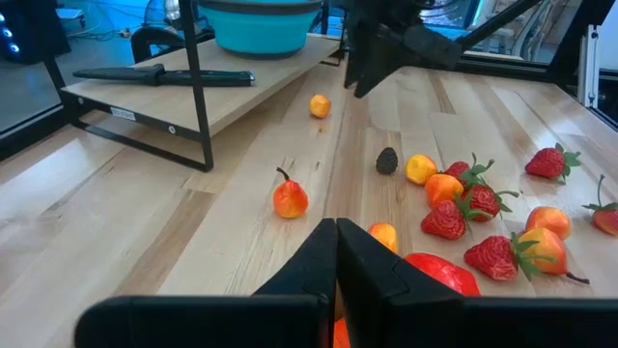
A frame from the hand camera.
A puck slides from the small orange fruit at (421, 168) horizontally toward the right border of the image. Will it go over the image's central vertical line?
No.

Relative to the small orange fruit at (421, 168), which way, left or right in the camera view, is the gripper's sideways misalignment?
Left.

